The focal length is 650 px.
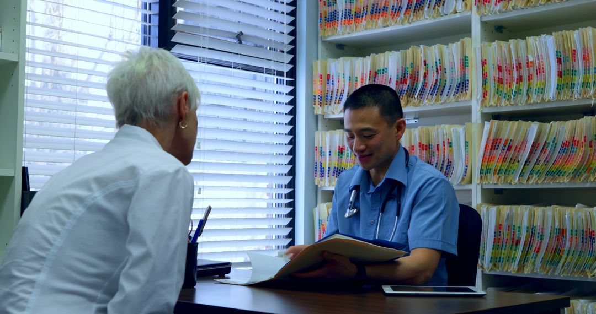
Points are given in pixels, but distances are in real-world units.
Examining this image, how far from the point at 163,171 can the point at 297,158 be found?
8.32 feet

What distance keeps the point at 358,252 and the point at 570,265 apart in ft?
4.68

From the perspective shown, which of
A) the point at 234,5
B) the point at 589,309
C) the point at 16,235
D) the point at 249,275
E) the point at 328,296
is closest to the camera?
the point at 16,235

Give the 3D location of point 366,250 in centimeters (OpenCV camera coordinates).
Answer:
(17, 23, 162)

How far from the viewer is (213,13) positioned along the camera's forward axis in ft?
10.8

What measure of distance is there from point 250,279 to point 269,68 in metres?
1.95

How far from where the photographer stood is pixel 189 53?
321 cm

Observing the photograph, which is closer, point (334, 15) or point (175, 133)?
point (175, 133)

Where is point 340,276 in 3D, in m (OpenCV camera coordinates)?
(0.11, 0.31, 1.72)

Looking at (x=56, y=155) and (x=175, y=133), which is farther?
(x=56, y=155)

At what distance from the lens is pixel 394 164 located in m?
2.32

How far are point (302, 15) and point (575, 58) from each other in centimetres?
155

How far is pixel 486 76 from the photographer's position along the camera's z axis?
2.91m

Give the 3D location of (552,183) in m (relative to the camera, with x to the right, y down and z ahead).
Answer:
(1.07, 0.11, 2.74)

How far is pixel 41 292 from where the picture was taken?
3.75ft

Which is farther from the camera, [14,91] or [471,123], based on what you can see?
[471,123]

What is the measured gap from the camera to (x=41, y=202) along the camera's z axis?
3.93 ft

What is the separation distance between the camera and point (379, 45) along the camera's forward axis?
3.73 metres

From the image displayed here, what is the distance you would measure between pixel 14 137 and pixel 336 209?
1191mm

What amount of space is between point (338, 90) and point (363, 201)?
1.20m

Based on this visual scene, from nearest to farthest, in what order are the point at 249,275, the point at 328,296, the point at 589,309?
the point at 328,296, the point at 249,275, the point at 589,309

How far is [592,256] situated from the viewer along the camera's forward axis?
2602mm

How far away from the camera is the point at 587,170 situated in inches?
104
